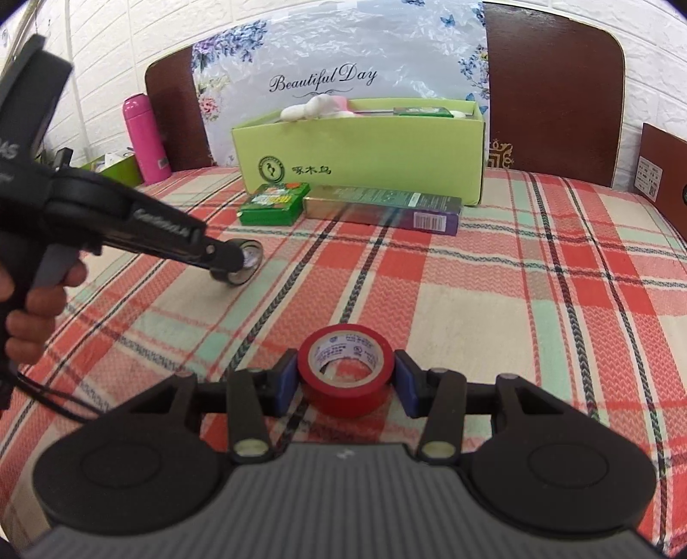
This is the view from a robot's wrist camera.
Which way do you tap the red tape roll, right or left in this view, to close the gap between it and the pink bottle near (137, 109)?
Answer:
left
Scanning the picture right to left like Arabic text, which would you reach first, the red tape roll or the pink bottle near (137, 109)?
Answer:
the red tape roll
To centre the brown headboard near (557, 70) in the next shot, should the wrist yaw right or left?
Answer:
right
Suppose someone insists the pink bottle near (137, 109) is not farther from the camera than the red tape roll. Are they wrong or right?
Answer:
wrong
